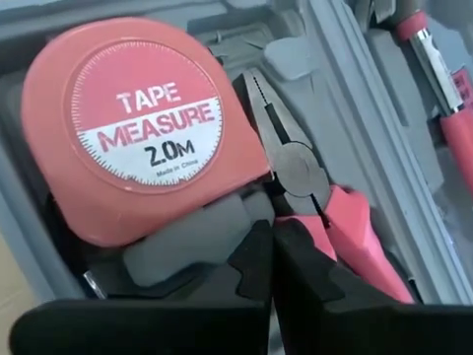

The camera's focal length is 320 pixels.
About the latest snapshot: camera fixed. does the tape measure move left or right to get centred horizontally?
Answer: right
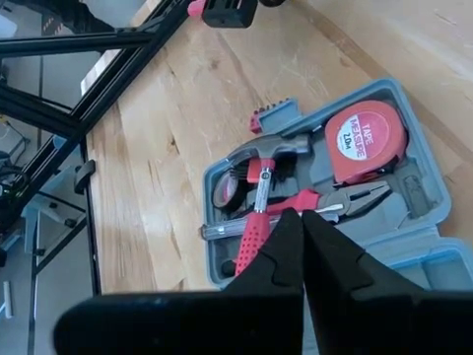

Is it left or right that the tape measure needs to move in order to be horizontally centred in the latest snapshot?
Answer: left
